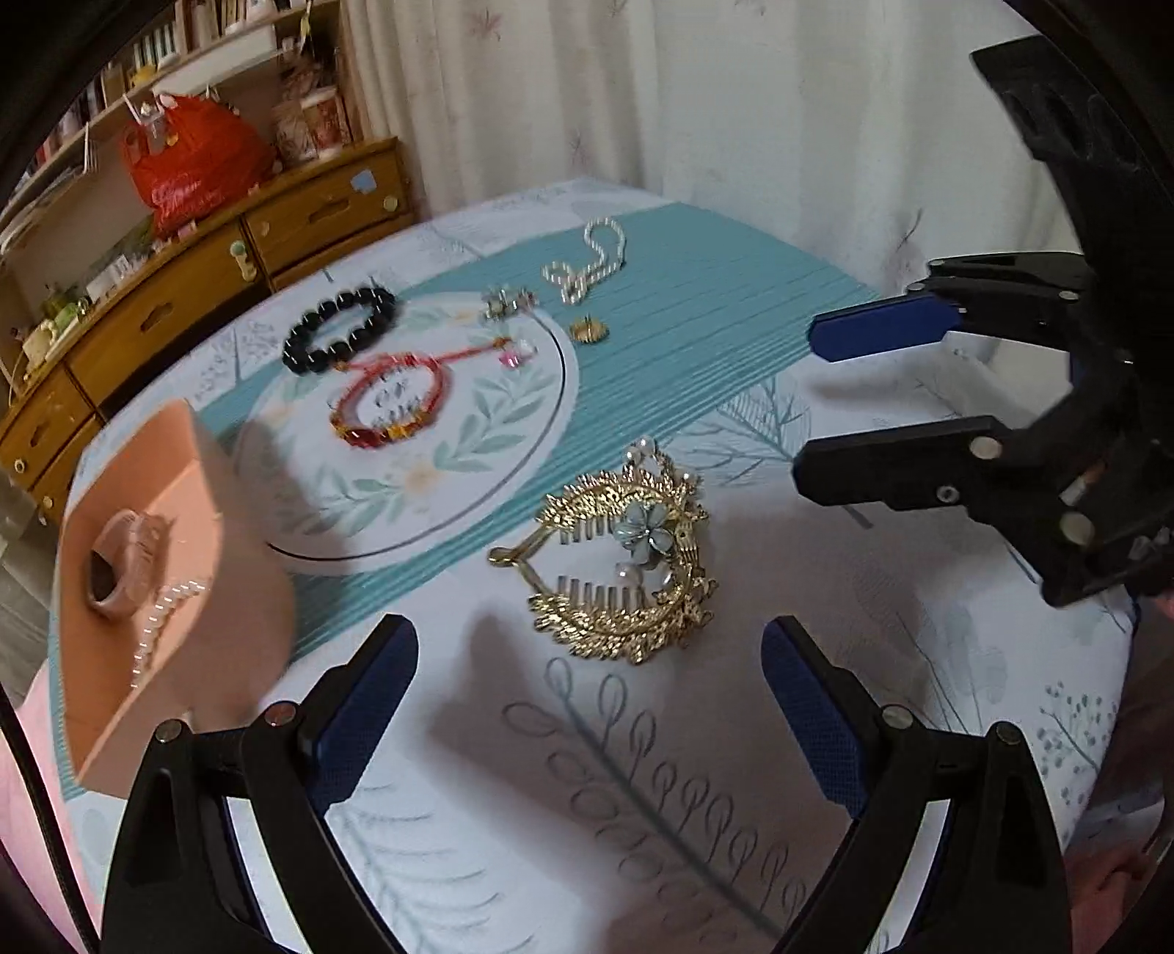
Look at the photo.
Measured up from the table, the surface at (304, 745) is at 2.6 inches.
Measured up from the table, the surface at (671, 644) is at 0.0 inches.
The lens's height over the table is 5.5 inches.
